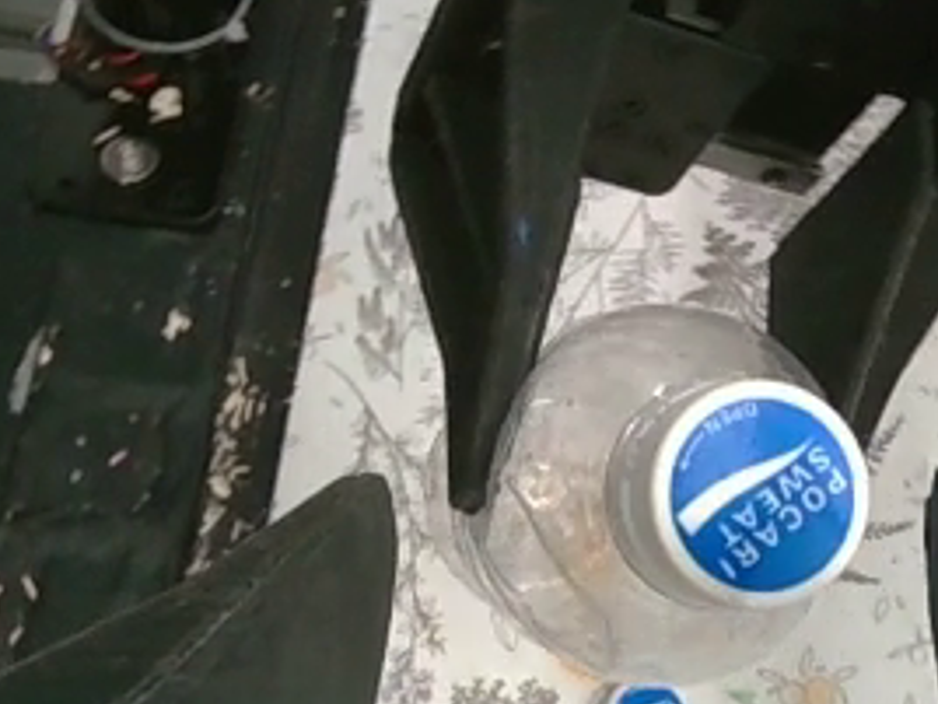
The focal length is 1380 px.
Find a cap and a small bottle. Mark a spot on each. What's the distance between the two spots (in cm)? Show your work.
Cap: at (754, 471), depth ≈ 17.1 cm
Small bottle: at (677, 502), depth ≈ 16.9 cm
Offset across the image ≈ 1.0 cm
Depth offset = 17.1 - 16.9 = 0.2 cm
Straight-line distance = √(offset across the image² + depth offset²) = √(1.0² + 0.2²) = 1.0 cm
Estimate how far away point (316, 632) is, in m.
0.116
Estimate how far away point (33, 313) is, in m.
0.486
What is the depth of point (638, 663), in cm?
22.6
